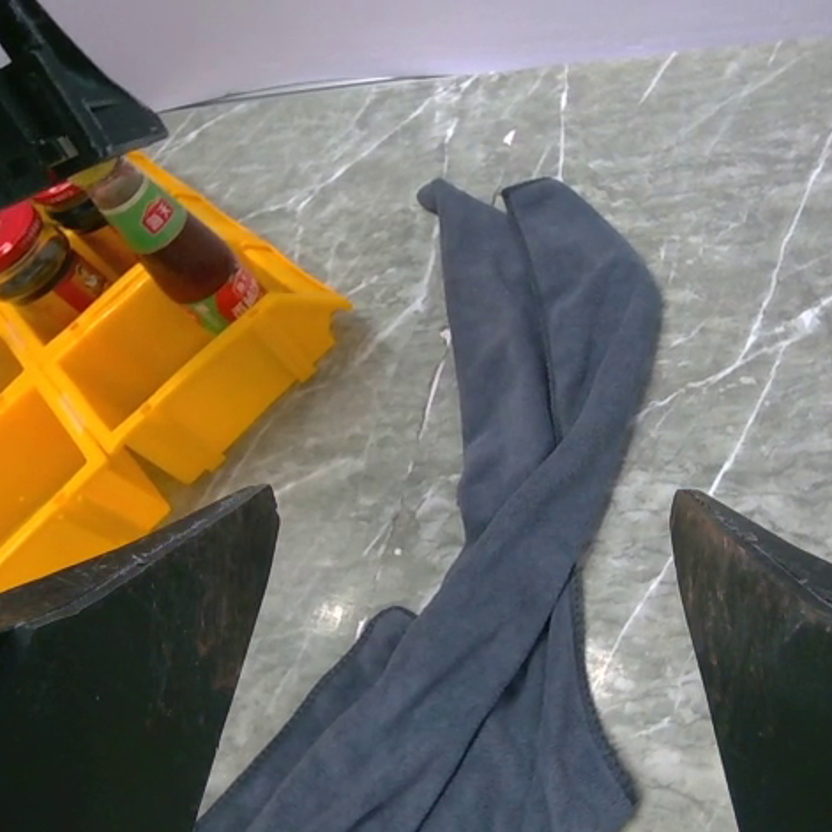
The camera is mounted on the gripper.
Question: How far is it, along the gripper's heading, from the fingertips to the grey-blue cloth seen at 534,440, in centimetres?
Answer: 16.8 cm

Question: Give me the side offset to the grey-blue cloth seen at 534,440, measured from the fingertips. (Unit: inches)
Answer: right: 1.1 in

